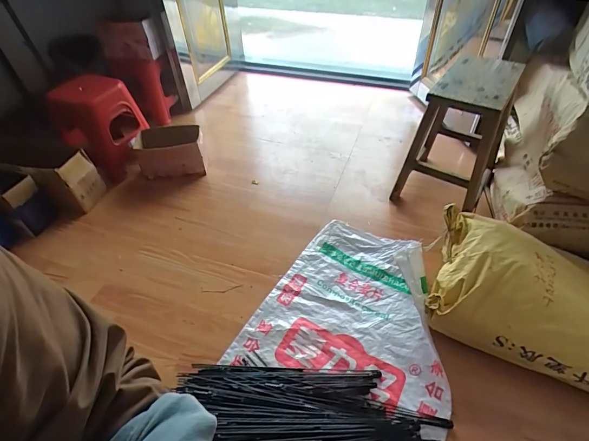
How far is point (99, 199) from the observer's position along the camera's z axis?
5.332ft

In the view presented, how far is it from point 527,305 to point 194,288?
41.01 inches

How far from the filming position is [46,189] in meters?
1.47

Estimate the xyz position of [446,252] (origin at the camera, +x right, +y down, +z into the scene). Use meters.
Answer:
(0.507, 0.105, 1.164)

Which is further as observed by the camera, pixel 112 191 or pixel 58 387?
pixel 112 191

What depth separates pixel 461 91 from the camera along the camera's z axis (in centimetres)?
117.1

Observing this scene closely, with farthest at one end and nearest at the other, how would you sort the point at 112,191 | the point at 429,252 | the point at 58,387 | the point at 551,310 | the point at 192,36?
the point at 192,36 → the point at 112,191 → the point at 429,252 → the point at 551,310 → the point at 58,387

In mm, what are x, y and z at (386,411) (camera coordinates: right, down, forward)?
(245, 508, 931)

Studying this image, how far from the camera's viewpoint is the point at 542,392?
1011mm

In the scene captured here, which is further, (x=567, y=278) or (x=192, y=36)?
(x=192, y=36)

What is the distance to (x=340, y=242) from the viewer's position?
1.39 m

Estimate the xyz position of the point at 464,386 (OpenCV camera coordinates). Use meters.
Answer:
(0.491, 0.480, 1.013)

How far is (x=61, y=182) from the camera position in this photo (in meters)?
1.44

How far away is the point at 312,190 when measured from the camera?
5.365 ft

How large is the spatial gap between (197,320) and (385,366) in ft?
2.03

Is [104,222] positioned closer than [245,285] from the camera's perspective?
No

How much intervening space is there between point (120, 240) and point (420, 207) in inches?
51.45

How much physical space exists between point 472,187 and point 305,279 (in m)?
0.73

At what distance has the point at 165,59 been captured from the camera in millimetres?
1938

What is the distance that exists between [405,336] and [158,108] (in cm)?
178.5

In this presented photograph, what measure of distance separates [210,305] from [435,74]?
211.4cm

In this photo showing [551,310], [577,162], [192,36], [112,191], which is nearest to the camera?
[551,310]

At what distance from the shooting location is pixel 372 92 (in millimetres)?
2270
